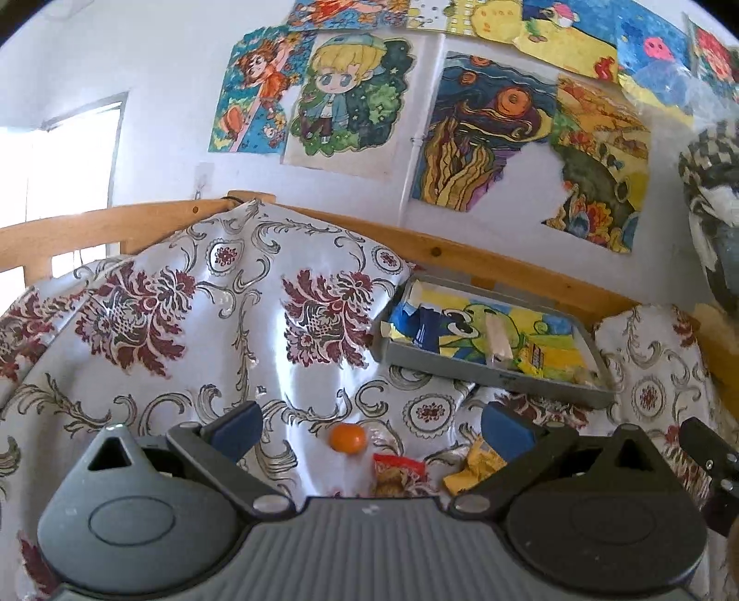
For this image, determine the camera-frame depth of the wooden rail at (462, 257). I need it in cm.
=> about 65.3 cm
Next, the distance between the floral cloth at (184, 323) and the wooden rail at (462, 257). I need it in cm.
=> about 51.0 cm
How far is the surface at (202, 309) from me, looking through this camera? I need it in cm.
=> about 40.4 cm
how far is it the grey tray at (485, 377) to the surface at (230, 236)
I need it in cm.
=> about 44.3 cm
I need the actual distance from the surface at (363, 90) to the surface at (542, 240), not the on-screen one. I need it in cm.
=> about 52.0 cm
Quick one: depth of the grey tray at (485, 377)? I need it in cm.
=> about 43.8 cm
